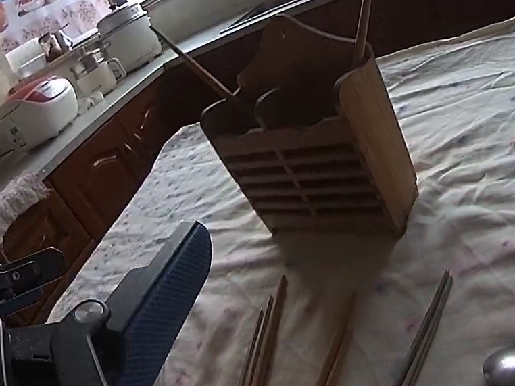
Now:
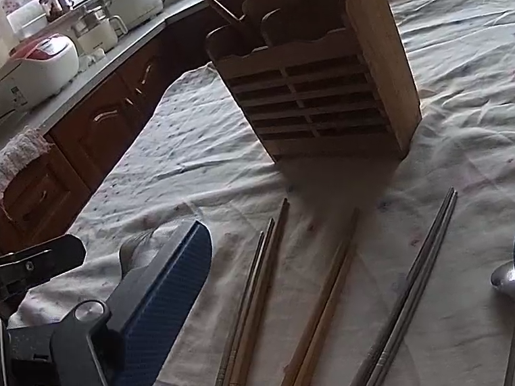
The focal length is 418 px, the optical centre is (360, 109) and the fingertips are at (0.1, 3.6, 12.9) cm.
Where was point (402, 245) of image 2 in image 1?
[398, 330]
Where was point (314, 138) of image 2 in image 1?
[311, 215]
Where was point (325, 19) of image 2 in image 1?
[319, 107]
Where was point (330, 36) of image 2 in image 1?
[325, 123]
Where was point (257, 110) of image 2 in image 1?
[254, 187]
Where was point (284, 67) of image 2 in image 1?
[279, 150]
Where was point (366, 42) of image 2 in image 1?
[361, 130]
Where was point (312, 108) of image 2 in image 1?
[308, 189]
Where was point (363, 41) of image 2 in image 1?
[357, 130]
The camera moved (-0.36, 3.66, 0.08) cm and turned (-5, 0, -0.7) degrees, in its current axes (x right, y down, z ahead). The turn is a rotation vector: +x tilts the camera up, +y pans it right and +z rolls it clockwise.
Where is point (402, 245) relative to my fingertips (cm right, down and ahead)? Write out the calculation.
Match in image 1: (398, 330)
Lens distortion: too large to triangulate
Estimated depth ≈ 25.9 cm
Right of the camera ≈ 2.7 cm
Down from the camera ≈ 8.8 cm
From the fingertips = (right, down, depth) − fingertips = (2.7, 8.8, 25.9) − (0.1, 3.6, 12.9) = (2.6, 5.2, 13.0) cm
Between the fingers? no
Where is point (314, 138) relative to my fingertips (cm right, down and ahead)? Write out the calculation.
Match in image 1: (311, 215)
Lens distortion: too large to triangulate
Estimated depth ≈ 36.3 cm
Right of the camera = (x − centre x) × depth / focal length = (314 − 360) × 36.3 / 418 = -4.0 cm
Down from the camera = (y − centre y) × depth / focal length = (138 − 109) × 36.3 / 418 = 2.5 cm
From the fingertips = (right, down, depth) − fingertips = (-4.0, 2.5, 36.3) − (0.1, 3.6, 12.9) = (-4.1, -1.1, 23.4) cm
Between the fingers? no
